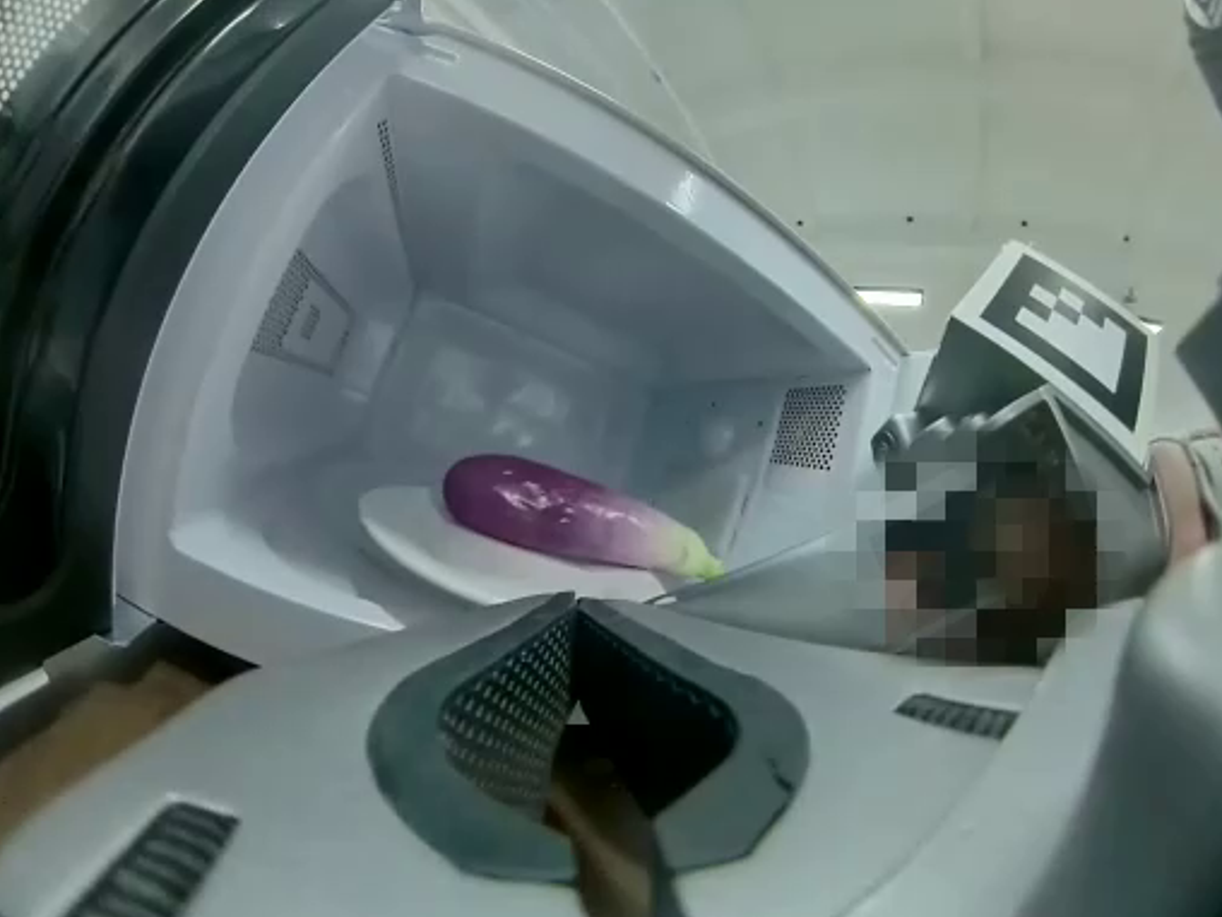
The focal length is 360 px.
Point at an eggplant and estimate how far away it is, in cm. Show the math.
Position in the image: (523, 504)
Edge pixels: (573, 557), (594, 486)
Size in pixels = √((594 − 573)² + (557 − 486)²) = 74 px
Physical size ≈ 4.0 cm
Distance = focal length × physical size / size in pixels = 360 × 4.0 / 74 = 19.5 cm
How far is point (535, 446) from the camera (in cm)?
38.3
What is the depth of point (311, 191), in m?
0.09
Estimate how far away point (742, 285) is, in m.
0.16
